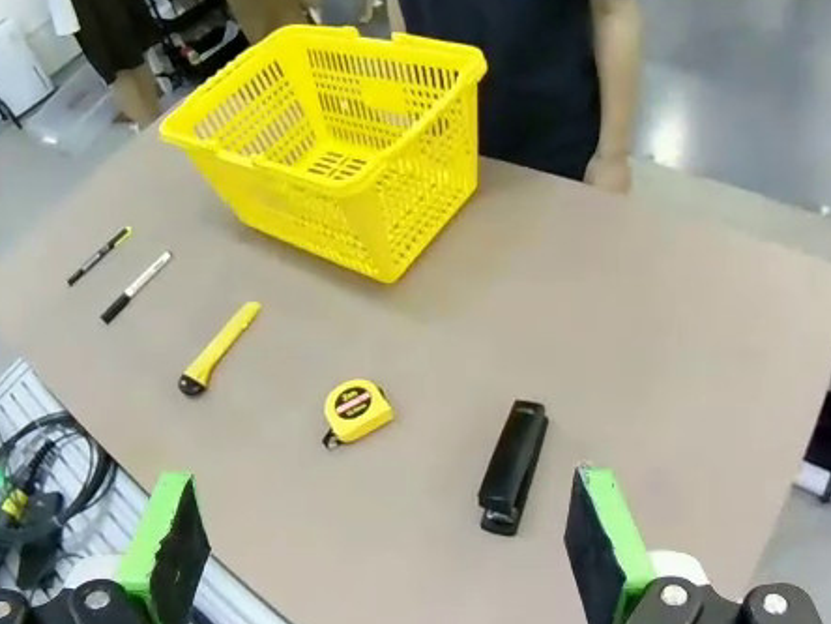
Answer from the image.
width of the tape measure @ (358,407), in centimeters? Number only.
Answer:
6.1
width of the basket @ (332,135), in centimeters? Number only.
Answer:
39.4
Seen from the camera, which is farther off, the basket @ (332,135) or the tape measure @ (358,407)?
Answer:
basket
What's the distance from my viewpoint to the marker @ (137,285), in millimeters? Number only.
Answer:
917
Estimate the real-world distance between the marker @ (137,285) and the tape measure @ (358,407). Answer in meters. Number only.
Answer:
0.420
